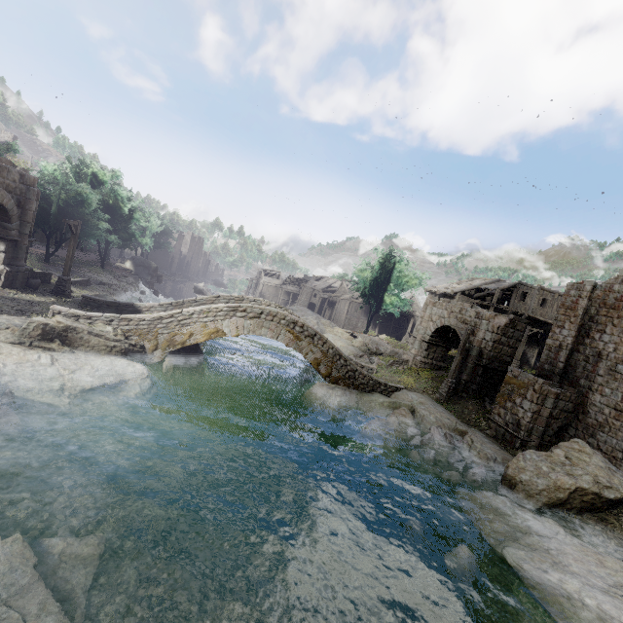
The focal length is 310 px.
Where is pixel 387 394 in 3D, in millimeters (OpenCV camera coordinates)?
(5136, 5594, 20938)

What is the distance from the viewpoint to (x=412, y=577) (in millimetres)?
8344

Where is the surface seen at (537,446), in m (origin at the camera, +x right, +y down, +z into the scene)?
(11.22, 6.68, 15.44)

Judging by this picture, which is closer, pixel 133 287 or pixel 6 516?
pixel 6 516

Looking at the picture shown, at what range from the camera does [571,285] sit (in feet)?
56.5

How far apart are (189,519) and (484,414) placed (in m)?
16.9

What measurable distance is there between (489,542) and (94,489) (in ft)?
38.9

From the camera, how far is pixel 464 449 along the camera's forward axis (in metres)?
15.1

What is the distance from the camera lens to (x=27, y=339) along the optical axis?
12.3 metres

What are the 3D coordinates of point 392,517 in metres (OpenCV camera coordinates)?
(2.73, 6.91, 10.45)

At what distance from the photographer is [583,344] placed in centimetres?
1630

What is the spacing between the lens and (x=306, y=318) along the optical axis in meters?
38.5

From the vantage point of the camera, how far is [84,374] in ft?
39.8

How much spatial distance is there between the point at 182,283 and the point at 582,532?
3007 inches

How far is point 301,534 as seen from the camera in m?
9.02

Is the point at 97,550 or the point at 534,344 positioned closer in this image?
the point at 97,550

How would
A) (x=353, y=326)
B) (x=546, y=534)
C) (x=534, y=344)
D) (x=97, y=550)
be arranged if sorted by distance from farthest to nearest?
(x=353, y=326)
(x=534, y=344)
(x=546, y=534)
(x=97, y=550)

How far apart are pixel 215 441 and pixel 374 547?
6762 mm

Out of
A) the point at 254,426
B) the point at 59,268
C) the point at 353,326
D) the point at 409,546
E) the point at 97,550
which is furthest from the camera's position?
the point at 353,326

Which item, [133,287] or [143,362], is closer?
[143,362]

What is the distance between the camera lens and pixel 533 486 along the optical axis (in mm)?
11562

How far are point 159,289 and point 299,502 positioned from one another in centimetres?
4609

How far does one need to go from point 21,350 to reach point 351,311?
43.5 metres
